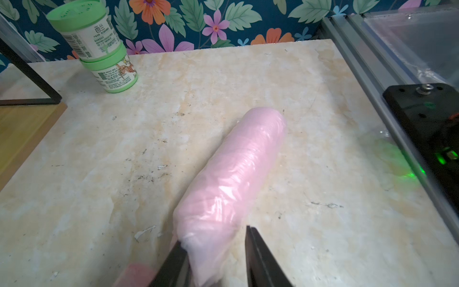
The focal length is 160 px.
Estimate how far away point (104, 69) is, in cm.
24.7
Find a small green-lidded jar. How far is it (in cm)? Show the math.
Pixel: (113, 71)
Opposite edges: (96, 78), (130, 62)
Span in pixels = sqrt((130 - 96)**2 + (78 - 62)**2) = 38 px
Actual span ~ 5.8 cm
Depth = focal length * actual span / span in pixels = 160 * 5.8 / 38 = 24.4 cm
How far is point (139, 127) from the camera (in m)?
0.232
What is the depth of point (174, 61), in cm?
31.7
